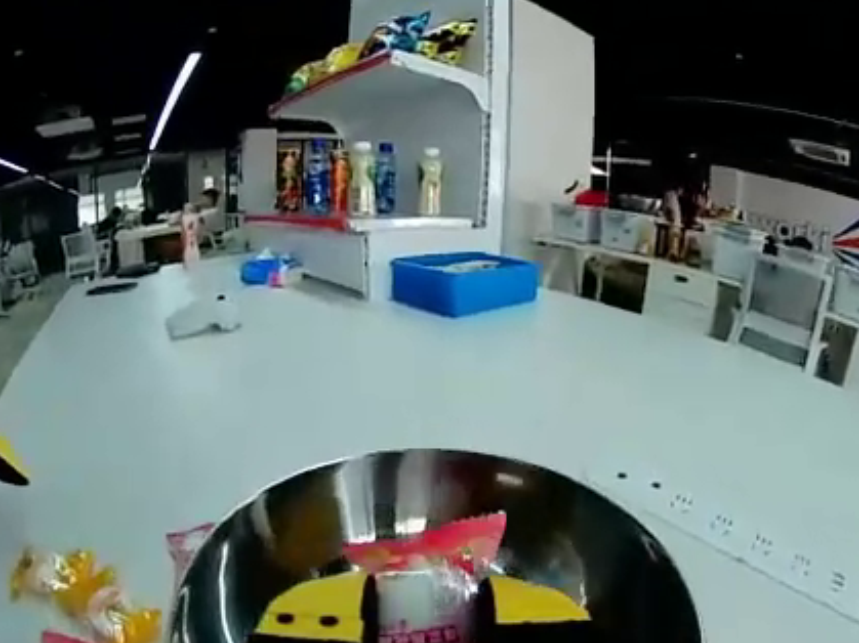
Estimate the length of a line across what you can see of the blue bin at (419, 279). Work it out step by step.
True size: about 31.3 cm
Edges: (392, 284), (538, 284)
Size in pixels = 538 - 392 = 146 px
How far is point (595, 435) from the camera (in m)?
0.42
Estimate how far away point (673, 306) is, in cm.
195.2
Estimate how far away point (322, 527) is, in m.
0.20
